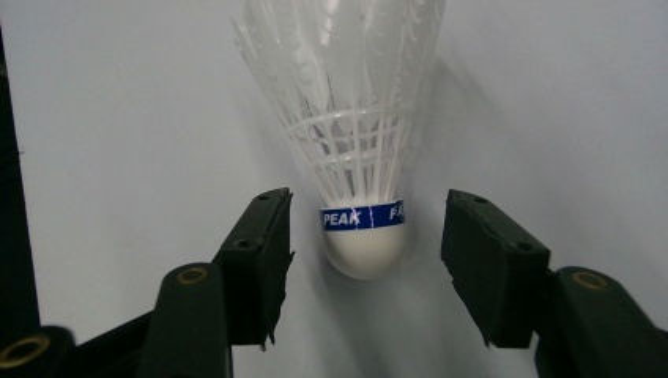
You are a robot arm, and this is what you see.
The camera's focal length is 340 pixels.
the white plastic shuttlecock at (363, 142)-to-pixel (434, 211) depth gap - 3.0 centimeters.
farther from camera (pixel (359, 181) vs pixel (616, 43)) - Pixel (616, 43).
front-most of pixel (564, 101), pixel (216, 35) - Pixel (564, 101).
3D dist pixel (616, 43) to the white plastic shuttlecock at (363, 142) - 10.7 centimeters.
sensor-to-pixel (509, 353) distance - 10.0 centimeters.
estimated depth of pixel (635, 266) - 10.0 centimeters.
dist pixel (359, 181) to pixel (434, 211) - 4.1 centimeters.
